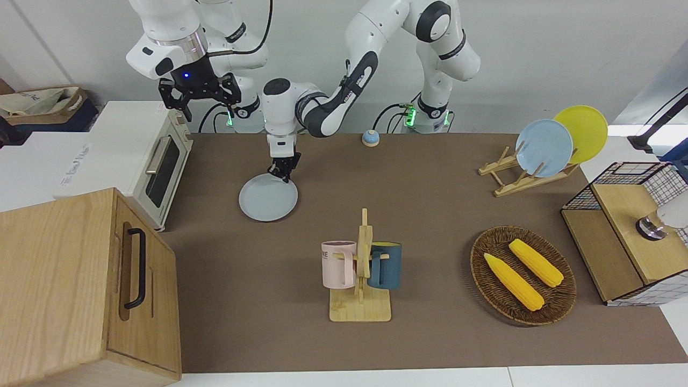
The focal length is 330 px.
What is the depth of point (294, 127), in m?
0.919
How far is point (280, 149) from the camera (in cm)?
90.0
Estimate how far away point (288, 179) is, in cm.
109.3
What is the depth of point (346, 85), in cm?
82.5
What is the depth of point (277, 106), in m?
0.836
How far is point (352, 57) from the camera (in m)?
0.828
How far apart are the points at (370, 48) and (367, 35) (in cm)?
3.2
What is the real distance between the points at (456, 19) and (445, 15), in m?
0.155
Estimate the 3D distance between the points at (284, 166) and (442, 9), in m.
0.608
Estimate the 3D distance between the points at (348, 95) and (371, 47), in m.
0.132
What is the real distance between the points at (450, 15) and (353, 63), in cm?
29.6
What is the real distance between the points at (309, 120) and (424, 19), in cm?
39.6
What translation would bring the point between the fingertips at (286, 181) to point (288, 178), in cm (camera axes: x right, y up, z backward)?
1.2, 1.0, 1.6
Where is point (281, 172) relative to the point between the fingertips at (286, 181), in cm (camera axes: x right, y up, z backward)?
-0.6, 2.6, 4.6
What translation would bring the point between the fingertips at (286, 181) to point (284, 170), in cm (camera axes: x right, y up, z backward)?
0.5, 3.1, 6.9
